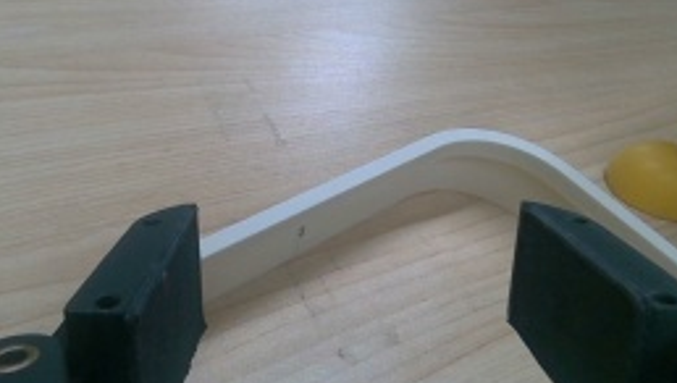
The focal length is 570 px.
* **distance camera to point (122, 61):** 10 in.
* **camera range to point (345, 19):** 12 in.
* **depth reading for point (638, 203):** 10 in.
